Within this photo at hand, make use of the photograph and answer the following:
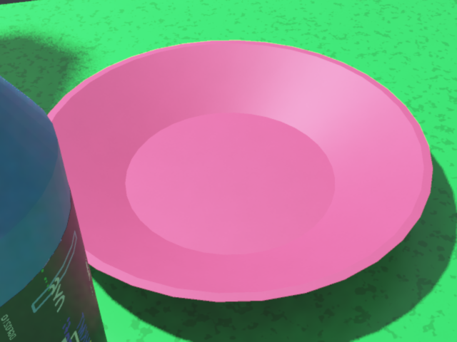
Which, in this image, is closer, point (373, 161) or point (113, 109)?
point (373, 161)

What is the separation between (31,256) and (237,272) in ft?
0.316

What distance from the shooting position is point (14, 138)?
0.099 metres

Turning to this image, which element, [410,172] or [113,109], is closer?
[410,172]

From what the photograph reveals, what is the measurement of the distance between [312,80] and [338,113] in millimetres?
21

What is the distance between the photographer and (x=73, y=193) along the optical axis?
0.692ft

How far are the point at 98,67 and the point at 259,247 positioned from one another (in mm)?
143

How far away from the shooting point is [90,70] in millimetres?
298

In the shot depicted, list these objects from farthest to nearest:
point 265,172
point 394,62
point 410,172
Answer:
point 394,62 → point 265,172 → point 410,172

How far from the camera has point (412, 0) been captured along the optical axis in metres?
0.354

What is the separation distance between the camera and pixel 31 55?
0.309 m

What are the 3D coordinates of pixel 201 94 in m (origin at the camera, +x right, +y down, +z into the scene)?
(-0.012, -0.034, 0.267)

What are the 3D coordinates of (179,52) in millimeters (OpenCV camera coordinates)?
(-22, -54, 271)

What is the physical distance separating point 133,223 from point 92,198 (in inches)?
0.69

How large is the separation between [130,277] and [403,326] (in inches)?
3.38

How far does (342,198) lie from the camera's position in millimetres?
222

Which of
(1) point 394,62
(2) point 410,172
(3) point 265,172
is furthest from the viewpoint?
(1) point 394,62

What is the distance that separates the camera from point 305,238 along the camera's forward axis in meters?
0.209

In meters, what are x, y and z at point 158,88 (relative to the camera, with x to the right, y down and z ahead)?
(-0.030, -0.036, 0.263)

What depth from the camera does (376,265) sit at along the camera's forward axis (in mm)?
206

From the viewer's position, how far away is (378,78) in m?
0.293

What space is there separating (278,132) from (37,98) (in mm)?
114
